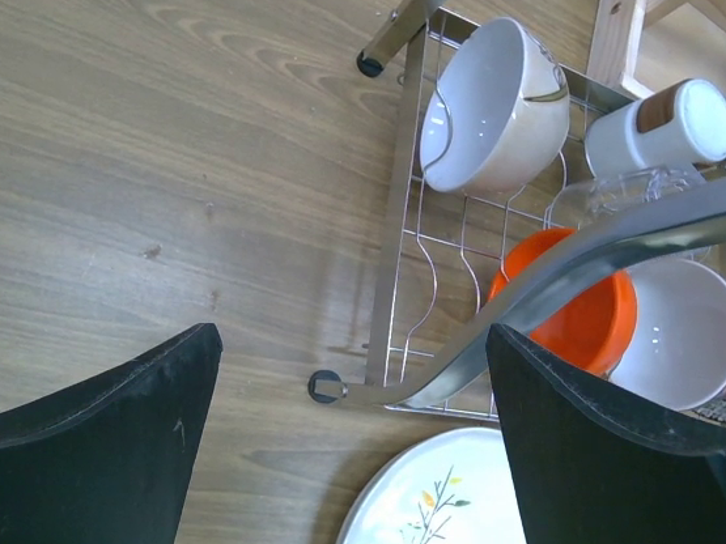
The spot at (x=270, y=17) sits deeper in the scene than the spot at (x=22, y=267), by 9 centimetres.
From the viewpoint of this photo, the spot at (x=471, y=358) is 21 centimetres away.
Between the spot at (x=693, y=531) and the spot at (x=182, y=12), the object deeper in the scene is the spot at (x=182, y=12).
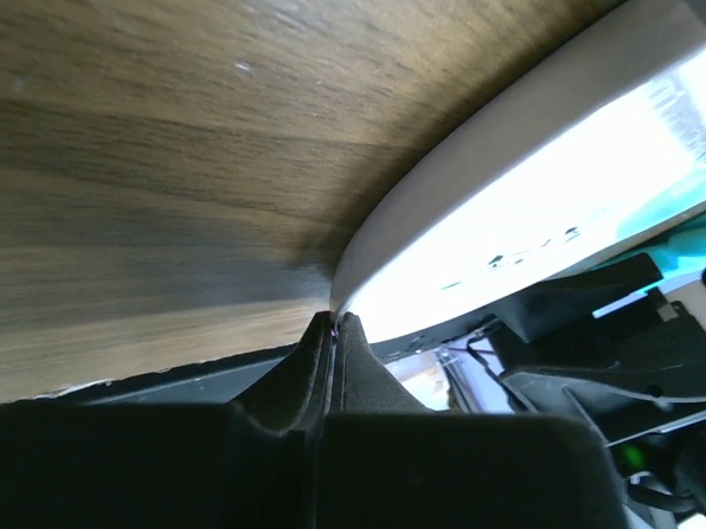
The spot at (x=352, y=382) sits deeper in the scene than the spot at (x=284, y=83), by 3 centimetres.
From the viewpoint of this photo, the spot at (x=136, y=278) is 9 centimetres away.
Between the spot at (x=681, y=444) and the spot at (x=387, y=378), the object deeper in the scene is the spot at (x=681, y=444).
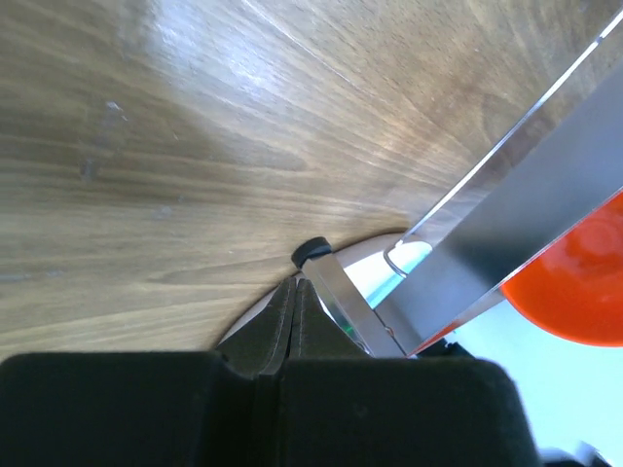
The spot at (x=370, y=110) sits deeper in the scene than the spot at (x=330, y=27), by 4 centimetres.
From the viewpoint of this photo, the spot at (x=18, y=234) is 11 centimetres away.
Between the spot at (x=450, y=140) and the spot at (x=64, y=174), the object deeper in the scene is the spot at (x=450, y=140).
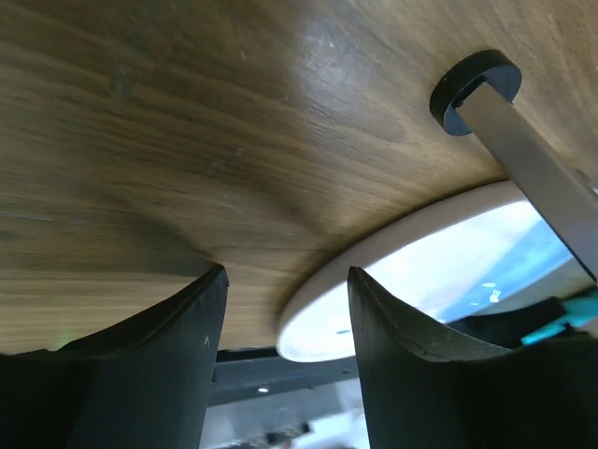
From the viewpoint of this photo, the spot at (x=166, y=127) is 8 centimetres away.
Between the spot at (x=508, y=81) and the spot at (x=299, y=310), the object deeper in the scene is the spot at (x=299, y=310).
